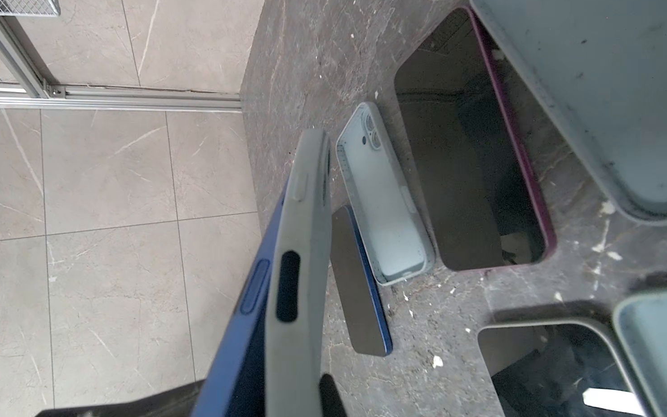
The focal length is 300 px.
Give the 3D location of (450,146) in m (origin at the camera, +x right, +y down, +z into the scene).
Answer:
(0.076, -0.038, 0.209)

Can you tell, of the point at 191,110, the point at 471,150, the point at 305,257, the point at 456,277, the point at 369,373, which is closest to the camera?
the point at 305,257

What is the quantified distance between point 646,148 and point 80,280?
808 mm

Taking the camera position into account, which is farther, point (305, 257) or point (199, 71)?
point (199, 71)

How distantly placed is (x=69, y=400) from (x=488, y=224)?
30.45 inches

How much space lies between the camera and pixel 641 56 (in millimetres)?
135

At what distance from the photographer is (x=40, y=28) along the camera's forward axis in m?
0.483

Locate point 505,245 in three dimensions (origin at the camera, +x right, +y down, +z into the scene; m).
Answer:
(0.098, 0.020, 0.183)

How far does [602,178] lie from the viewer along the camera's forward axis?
14.5 centimetres

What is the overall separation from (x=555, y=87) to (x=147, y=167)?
0.763 m

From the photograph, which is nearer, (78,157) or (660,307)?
(660,307)

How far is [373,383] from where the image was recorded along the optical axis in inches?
12.98

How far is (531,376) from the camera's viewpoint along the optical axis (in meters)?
0.174

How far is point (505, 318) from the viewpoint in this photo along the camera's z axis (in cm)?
19.4

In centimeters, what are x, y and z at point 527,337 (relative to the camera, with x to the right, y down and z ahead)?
(10.4, 6.6, 17.2)

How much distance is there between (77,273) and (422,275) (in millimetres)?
693

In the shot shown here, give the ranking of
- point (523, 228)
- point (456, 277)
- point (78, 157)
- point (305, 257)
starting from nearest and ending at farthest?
1. point (305, 257)
2. point (523, 228)
3. point (456, 277)
4. point (78, 157)

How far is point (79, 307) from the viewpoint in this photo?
0.570 m

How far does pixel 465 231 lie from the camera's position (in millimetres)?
205

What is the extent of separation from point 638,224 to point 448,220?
0.297ft

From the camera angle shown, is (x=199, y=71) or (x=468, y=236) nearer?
(x=468, y=236)

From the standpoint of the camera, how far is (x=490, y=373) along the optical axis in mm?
195

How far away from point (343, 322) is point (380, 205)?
168mm
